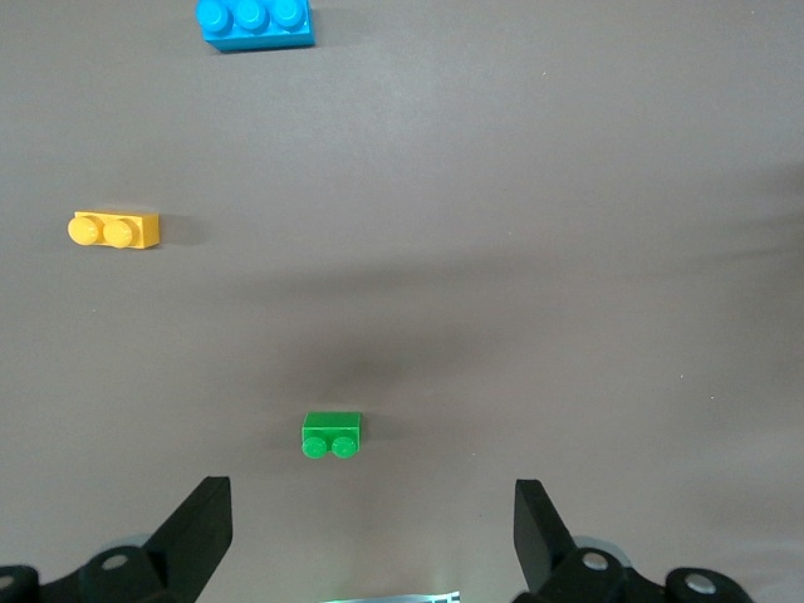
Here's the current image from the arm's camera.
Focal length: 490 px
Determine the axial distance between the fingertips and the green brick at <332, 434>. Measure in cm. about 37.3 cm
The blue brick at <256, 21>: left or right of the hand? left
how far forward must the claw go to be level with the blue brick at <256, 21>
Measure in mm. about 275 mm
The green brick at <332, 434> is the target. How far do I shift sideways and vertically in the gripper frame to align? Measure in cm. left by 7.3 cm, then down by 11.3 cm
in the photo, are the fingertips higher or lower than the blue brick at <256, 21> lower
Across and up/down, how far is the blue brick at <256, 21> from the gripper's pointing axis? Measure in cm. left by 11.8 cm, then up by 28.3 cm
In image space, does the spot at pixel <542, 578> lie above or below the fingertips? below
